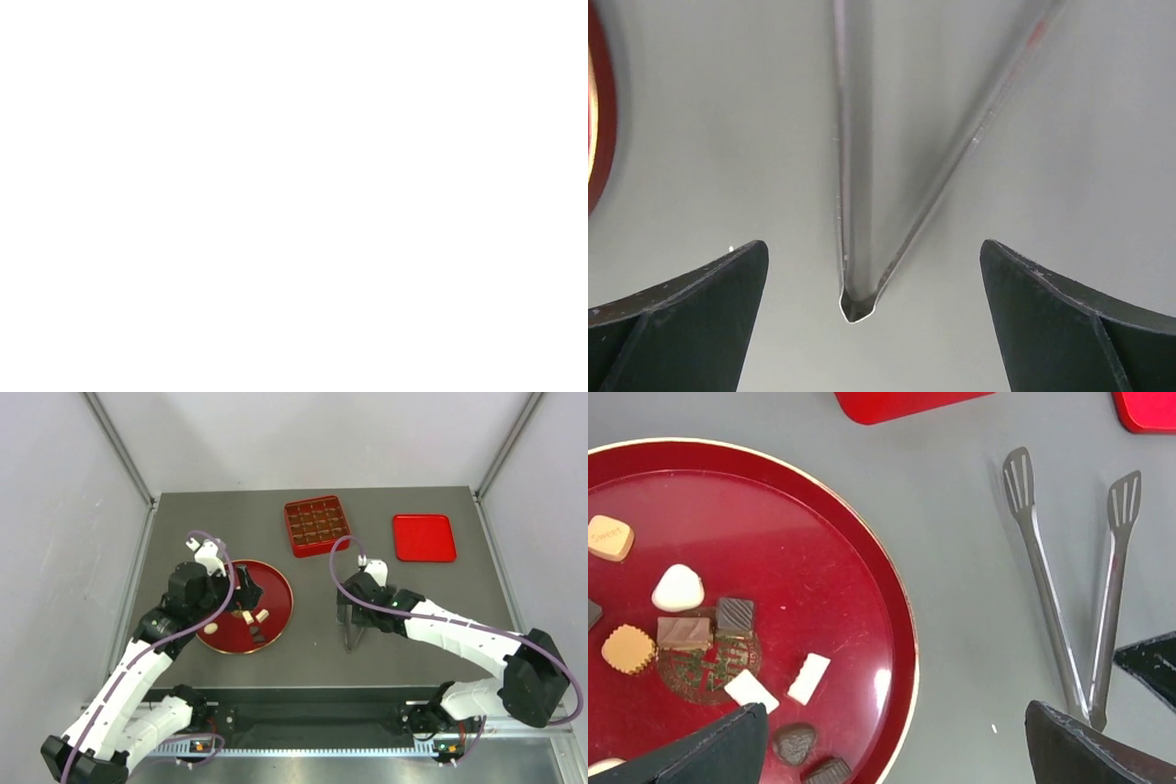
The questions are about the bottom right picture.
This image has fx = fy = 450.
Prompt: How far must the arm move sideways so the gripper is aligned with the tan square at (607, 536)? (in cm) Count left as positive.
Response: +19.3

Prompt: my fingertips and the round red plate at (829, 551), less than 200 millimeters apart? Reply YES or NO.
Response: NO

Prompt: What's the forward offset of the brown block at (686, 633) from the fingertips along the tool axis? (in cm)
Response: 12.4

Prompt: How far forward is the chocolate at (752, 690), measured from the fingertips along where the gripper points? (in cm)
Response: 10.1

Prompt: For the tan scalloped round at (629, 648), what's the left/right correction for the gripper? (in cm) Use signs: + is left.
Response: +17.1

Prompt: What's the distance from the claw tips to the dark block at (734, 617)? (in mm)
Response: 205

